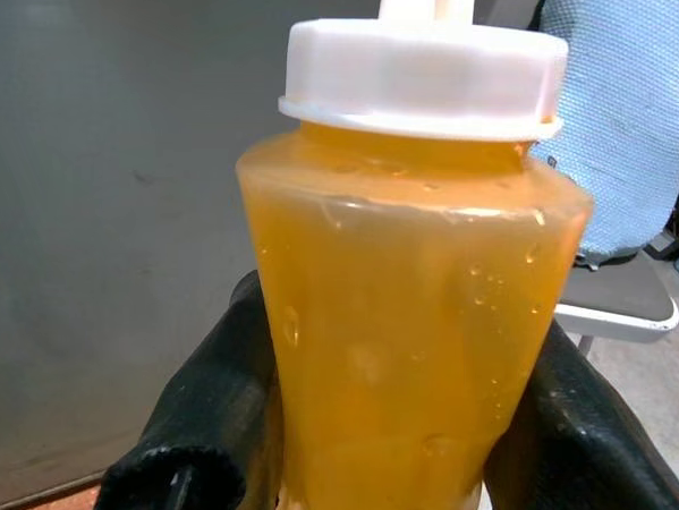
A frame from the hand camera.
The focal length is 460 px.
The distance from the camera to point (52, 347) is 0.319 m.
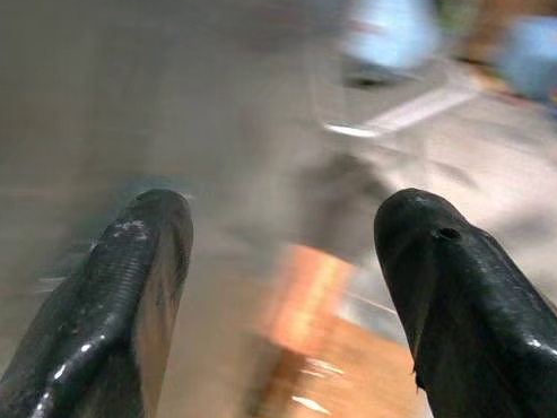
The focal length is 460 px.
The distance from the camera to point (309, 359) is 0.729 m.
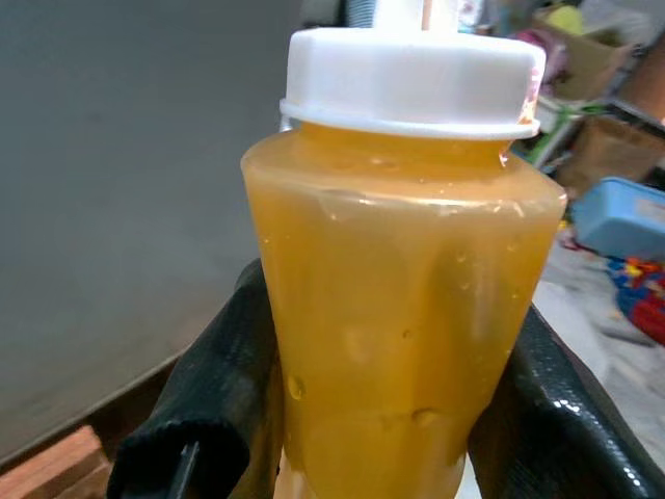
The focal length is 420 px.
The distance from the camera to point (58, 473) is 0.534 m.
